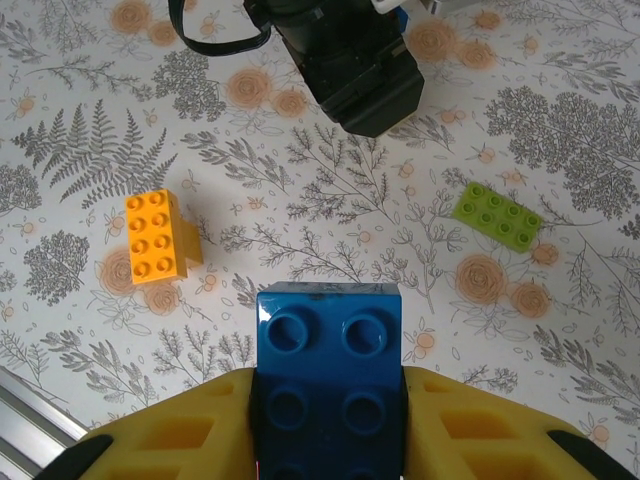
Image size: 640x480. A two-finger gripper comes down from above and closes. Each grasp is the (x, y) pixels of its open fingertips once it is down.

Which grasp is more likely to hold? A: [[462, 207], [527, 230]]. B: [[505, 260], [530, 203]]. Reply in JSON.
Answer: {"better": "B", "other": "too_narrow"}

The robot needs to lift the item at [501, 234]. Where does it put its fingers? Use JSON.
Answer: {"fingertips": [[479, 247], [509, 191]]}

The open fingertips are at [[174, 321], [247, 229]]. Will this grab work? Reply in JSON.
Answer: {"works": false, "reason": "slips"}

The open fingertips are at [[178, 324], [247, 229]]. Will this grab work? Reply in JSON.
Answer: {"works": false, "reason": "slips"}

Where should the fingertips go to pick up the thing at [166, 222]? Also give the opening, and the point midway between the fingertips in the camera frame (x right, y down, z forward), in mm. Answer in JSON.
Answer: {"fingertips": [[133, 291], [200, 198]], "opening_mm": 85, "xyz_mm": [-118, 3, 296]}

